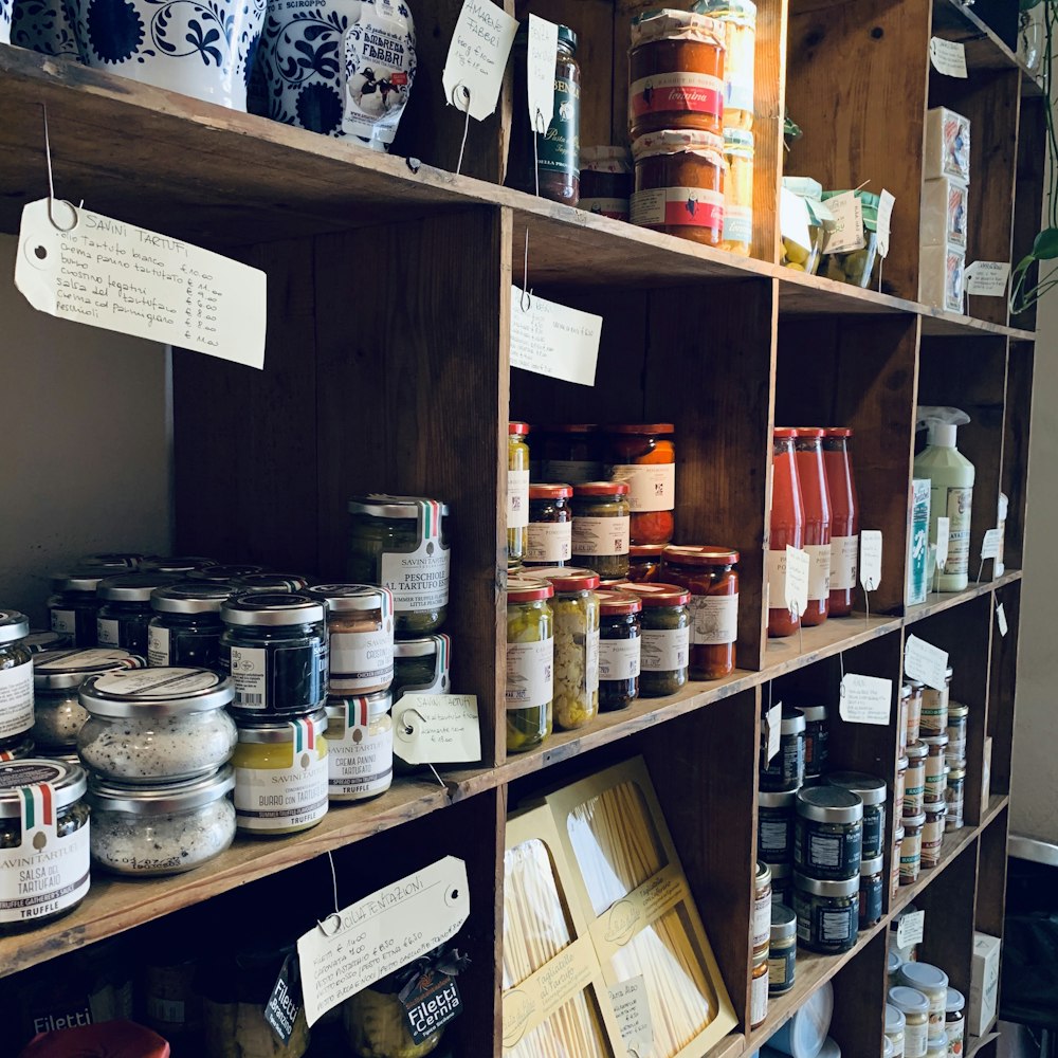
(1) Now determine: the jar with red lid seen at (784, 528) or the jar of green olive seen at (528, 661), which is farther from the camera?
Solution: the jar with red lid
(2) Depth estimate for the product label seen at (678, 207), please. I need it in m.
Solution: 1.503 metres
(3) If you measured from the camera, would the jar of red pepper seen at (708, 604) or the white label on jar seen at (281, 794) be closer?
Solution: the white label on jar
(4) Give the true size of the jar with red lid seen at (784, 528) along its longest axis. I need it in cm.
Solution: 23.1 centimetres
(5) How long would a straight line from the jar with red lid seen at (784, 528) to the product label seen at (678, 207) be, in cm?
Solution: 44.3 centimetres
